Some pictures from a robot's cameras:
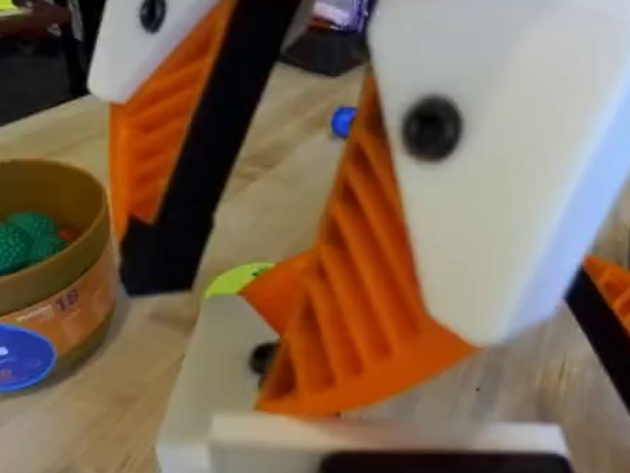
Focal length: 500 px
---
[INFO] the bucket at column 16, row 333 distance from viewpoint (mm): 294
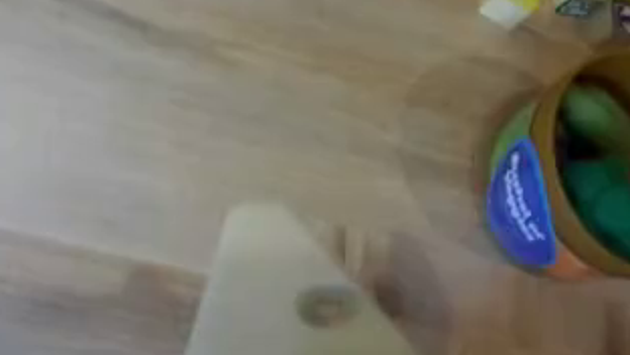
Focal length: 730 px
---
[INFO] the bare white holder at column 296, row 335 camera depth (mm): 114
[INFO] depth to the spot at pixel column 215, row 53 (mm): 452
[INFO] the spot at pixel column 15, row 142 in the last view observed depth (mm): 402
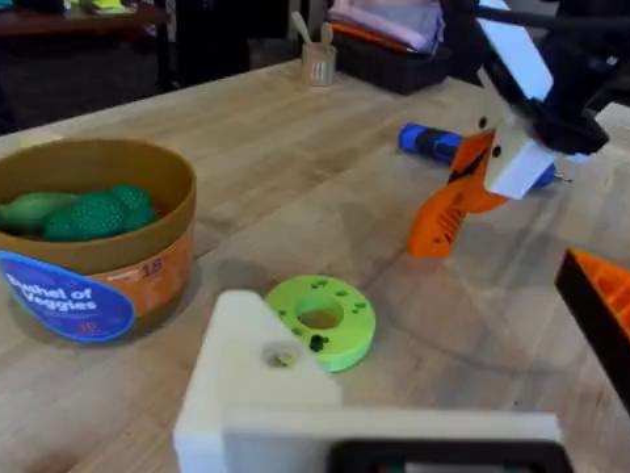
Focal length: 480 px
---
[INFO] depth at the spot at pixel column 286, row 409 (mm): 91
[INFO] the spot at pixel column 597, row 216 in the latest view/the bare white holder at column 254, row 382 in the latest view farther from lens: spot at pixel column 597, row 216 in the latest view
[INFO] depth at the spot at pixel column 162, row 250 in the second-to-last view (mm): 410
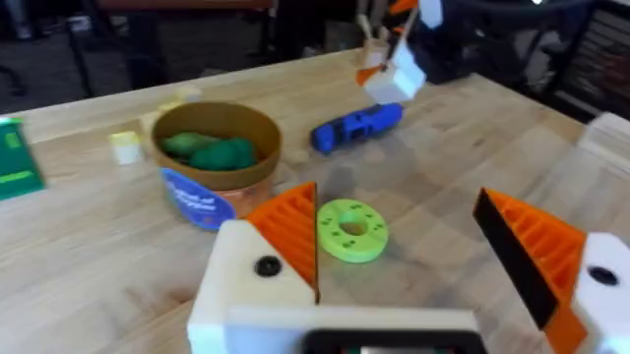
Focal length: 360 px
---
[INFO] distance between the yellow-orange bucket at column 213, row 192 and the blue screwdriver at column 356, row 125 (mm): 298
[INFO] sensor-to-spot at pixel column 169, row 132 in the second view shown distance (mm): 429
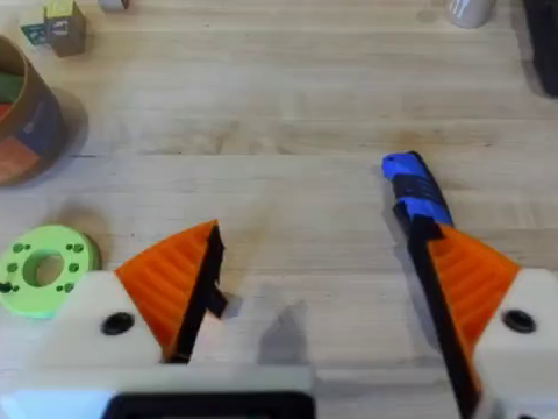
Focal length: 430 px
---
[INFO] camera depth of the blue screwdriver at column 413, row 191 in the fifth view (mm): 422
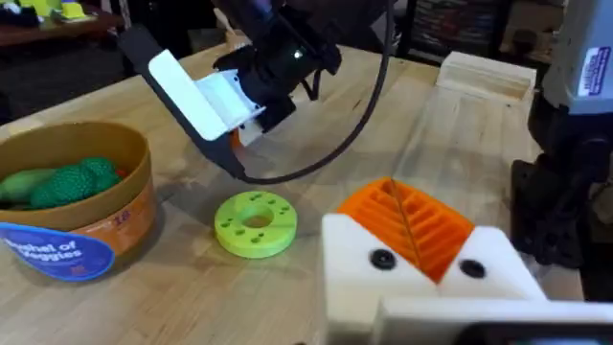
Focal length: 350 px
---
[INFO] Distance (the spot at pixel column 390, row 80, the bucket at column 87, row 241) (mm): 696
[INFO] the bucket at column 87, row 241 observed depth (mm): 289
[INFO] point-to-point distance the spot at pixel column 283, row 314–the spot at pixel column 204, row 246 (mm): 114
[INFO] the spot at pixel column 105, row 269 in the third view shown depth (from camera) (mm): 304
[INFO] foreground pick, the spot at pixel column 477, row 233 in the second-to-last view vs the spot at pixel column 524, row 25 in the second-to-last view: spot at pixel column 477, row 233 in the second-to-last view
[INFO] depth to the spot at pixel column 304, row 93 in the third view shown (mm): 804
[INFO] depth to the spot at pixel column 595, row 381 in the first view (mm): 368
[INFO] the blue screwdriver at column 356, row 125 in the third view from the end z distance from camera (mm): 584
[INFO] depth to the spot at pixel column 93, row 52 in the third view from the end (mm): 2448
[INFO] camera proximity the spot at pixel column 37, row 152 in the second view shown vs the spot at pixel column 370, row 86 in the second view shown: spot at pixel column 37, row 152 in the second view shown
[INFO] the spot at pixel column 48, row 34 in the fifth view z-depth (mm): 535
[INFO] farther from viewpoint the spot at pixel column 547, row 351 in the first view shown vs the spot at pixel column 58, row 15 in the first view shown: spot at pixel column 58, row 15 in the first view shown
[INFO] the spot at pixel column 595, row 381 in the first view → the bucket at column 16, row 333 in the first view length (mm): 391
